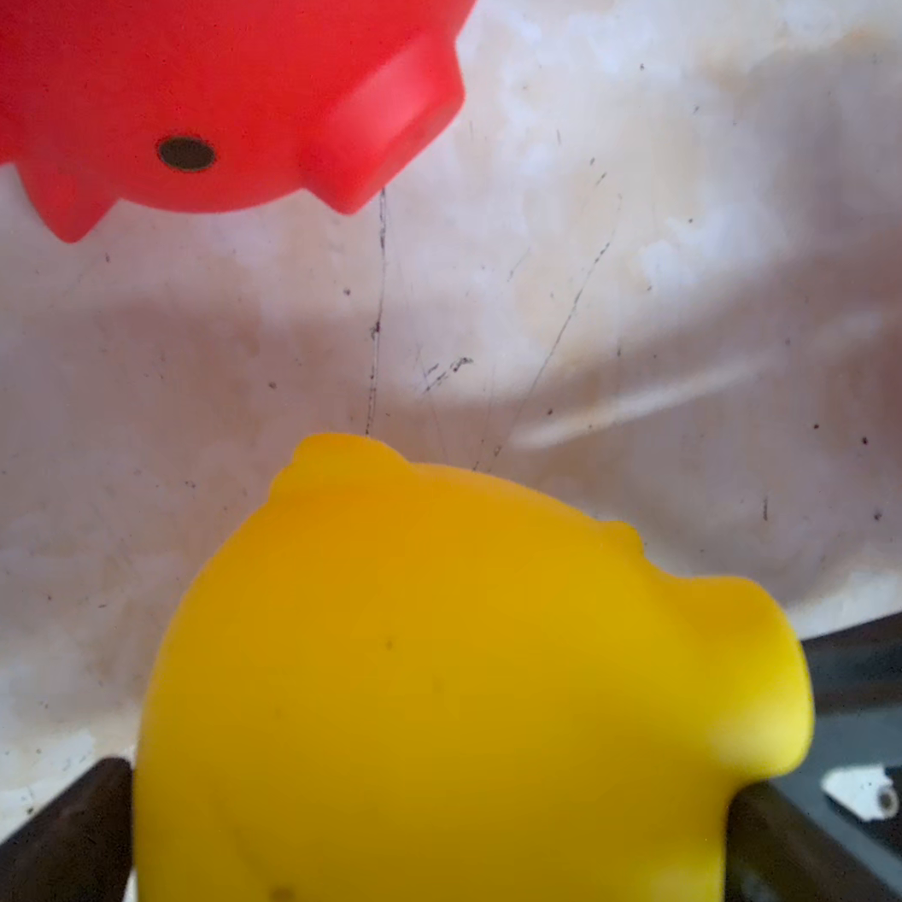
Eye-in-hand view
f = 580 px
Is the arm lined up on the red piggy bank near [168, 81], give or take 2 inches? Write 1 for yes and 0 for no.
0
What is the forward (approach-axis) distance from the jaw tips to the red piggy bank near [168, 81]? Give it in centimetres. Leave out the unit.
1.9
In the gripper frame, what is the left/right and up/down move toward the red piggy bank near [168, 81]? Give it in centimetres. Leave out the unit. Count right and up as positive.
-2.9, 9.5
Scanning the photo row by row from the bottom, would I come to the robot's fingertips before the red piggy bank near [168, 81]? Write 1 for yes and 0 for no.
1
